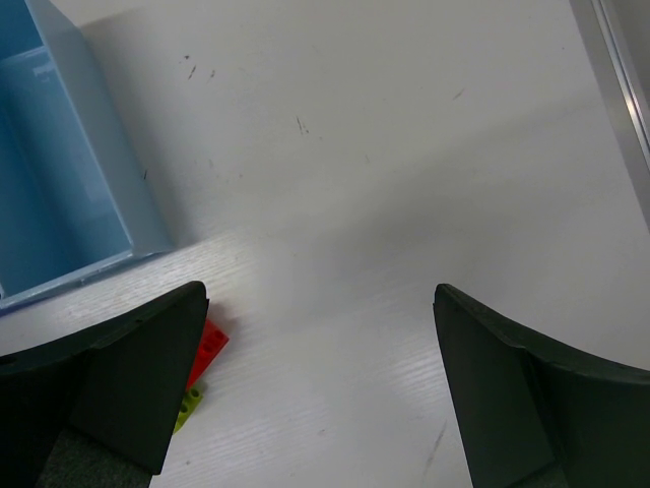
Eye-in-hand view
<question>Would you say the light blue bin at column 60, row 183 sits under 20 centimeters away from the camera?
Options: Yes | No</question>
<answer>No</answer>
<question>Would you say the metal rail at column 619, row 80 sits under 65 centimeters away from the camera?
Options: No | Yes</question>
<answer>Yes</answer>
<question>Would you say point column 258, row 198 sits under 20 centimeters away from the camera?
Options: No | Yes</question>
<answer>No</answer>
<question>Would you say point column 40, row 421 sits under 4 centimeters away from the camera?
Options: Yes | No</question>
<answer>No</answer>
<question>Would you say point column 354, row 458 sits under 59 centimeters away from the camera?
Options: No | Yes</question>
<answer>Yes</answer>
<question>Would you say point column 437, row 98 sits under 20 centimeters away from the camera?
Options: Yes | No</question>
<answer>No</answer>
